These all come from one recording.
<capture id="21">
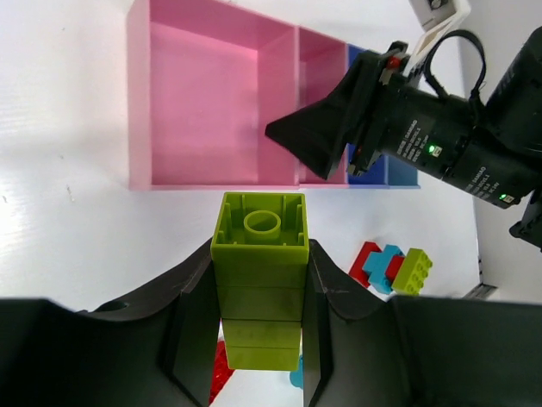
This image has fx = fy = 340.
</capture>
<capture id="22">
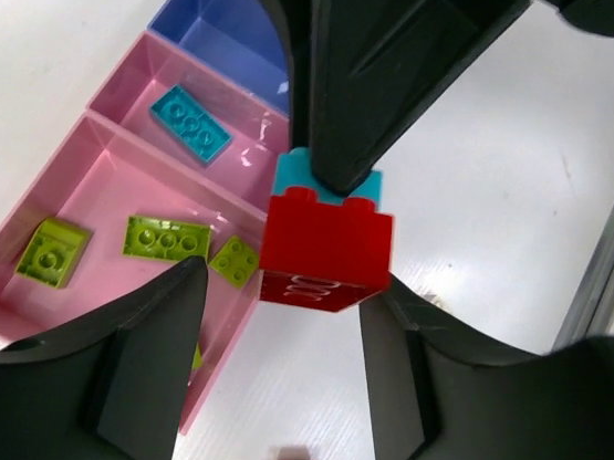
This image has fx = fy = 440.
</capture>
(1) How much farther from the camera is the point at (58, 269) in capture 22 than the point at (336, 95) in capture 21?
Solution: 5.9 centimeters
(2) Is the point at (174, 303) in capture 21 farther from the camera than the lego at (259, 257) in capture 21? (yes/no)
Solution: no
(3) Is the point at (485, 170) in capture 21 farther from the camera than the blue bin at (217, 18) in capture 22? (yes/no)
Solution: no
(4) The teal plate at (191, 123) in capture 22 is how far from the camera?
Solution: 35.8 centimeters
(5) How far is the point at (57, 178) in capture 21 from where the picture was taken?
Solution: 28.6 centimeters
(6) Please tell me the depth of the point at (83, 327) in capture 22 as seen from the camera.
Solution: 8.5 centimeters
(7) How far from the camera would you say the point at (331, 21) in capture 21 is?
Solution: 46.7 centimeters
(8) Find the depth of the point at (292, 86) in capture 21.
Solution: 34.7 centimeters
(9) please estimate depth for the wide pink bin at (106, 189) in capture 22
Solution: 34.4 centimeters
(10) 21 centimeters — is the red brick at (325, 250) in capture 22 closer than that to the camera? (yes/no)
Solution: yes
